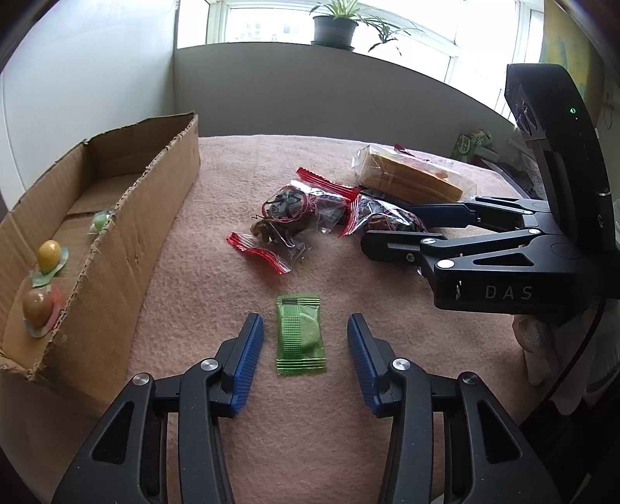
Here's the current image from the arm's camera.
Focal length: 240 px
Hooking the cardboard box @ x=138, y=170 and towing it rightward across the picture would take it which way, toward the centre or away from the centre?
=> Toward the centre
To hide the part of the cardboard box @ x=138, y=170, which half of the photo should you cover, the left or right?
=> Left
